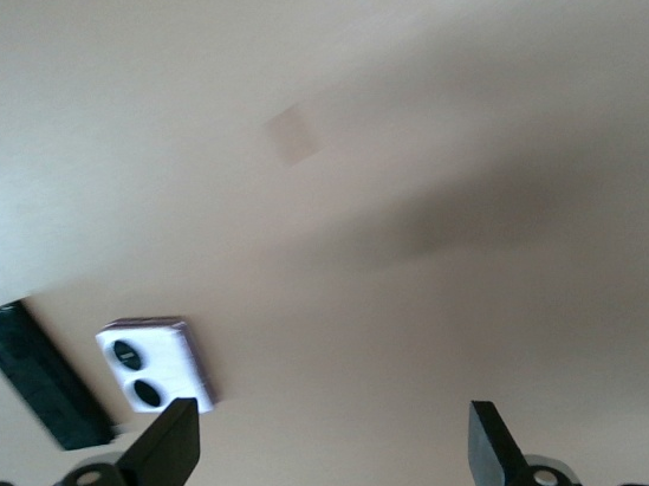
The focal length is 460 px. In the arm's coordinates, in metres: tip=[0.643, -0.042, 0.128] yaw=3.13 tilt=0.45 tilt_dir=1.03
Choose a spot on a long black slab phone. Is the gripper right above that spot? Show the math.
Long black slab phone: pixel (40, 374)
Spot straight below the gripper: (398, 239)
Gap right in the picture: about -0.319 m
Gap up in the picture: about -0.159 m
Picture right, in the arm's axes = (cos(yaw), sin(yaw)) = (cos(3.13), sin(3.13)) = (-1.000, 0.012)
Picture up, in the arm's axes = (-sin(yaw), cos(yaw)) = (-0.012, -1.000)
Move = gap right * picture right + gap up * picture up = -0.319 * (-1.000, 0.012) + (-0.159) * (-0.012, -1.000) = (0.321, 0.155) m
Target = tip + move = (0.643, -0.042) + (0.321, 0.155) = (0.964, 0.113) m
Distance to move = sqrt(0.321^2 + 0.155^2) = 0.356 m
Lined up (within 0.02 m)? 0.356 >= 0.02, so no
